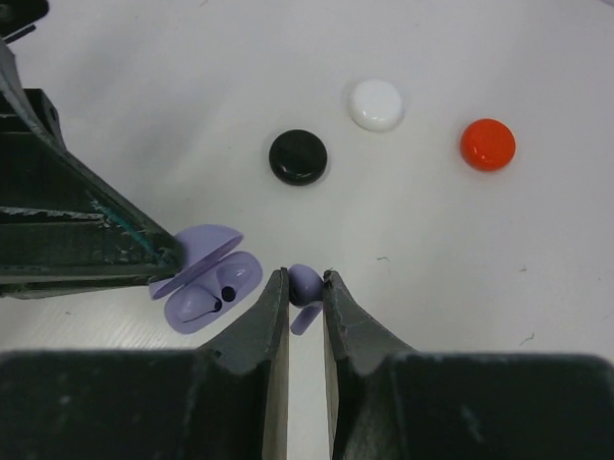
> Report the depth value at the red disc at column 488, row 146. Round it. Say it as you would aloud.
Thirty-five centimetres
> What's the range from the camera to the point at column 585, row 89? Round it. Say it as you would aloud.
Forty centimetres
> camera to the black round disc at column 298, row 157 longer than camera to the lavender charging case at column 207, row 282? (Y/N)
Y
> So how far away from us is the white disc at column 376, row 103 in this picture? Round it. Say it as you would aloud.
Thirty-five centimetres
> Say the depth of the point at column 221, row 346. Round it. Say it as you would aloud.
Eight centimetres
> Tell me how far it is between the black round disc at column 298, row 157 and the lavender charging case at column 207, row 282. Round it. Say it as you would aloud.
Eighteen centimetres
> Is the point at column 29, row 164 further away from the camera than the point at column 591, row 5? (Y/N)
N
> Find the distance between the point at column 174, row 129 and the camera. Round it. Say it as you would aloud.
Thirty-four centimetres
